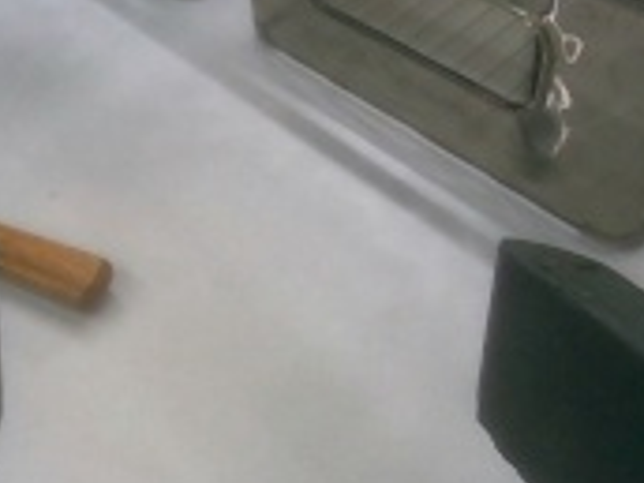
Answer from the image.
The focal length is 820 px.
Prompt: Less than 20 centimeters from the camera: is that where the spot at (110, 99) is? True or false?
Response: false

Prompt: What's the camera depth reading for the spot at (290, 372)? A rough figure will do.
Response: 22 centimeters

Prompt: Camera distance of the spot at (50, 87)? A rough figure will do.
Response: 29 centimeters

